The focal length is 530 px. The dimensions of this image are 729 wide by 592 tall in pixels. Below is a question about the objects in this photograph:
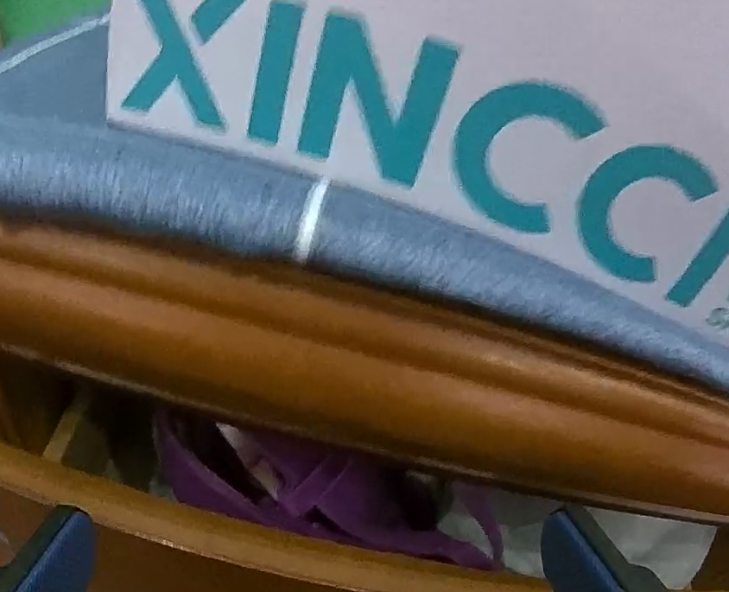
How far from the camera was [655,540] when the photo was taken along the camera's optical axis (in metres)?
0.212

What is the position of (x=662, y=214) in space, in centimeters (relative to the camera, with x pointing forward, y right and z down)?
(11.0, 7.0, -2.0)

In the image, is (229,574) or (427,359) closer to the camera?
(427,359)

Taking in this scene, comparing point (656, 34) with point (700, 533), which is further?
point (700, 533)

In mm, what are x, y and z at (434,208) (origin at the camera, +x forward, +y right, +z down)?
(122, 16, -20)

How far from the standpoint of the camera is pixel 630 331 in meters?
0.108

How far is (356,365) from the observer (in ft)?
0.343

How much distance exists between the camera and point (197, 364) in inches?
4.09

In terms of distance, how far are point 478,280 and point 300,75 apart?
58 mm

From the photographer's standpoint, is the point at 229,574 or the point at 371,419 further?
the point at 229,574

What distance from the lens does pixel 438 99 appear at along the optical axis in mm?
108

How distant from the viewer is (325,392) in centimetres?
10.4

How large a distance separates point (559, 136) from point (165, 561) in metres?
0.174

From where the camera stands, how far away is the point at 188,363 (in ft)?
0.340

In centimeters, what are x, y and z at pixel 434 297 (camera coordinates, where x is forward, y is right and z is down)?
(10.3, 1.4, 0.0)

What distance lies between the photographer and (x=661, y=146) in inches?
3.99

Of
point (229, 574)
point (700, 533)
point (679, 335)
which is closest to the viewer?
point (679, 335)

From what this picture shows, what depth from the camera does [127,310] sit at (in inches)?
4.01

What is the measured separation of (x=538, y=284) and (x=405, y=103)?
0.155 feet

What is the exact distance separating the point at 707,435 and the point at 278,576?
0.443ft

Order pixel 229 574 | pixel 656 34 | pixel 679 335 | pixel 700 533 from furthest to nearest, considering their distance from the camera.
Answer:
pixel 700 533
pixel 229 574
pixel 679 335
pixel 656 34

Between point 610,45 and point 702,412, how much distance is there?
0.289 ft
